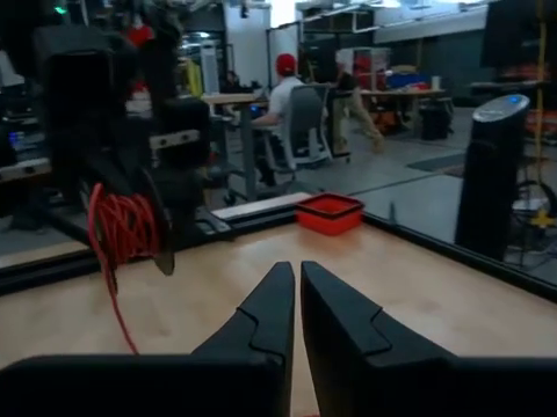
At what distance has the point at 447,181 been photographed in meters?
3.986

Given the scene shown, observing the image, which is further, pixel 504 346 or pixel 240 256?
pixel 240 256

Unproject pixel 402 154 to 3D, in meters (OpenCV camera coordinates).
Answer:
(1.656, -0.727, 5.172)

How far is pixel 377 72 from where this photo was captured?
570.0cm

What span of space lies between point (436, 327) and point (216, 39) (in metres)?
5.477

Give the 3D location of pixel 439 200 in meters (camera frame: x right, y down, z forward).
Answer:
(1.439, -0.067, 3.458)

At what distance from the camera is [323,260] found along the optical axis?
2.201 feet

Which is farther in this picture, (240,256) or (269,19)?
(269,19)

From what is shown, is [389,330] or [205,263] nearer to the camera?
[389,330]

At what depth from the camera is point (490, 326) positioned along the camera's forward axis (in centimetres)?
48.4

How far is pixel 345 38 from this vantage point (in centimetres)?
571.2

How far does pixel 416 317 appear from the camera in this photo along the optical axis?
503 millimetres

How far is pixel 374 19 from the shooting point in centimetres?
562.9

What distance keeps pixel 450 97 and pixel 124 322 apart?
6.073m

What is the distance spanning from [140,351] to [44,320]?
17.8cm

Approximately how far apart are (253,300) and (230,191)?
3.470m

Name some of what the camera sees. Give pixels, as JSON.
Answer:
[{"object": "seated person", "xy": [284, 94]}]

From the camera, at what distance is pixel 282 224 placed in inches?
32.84
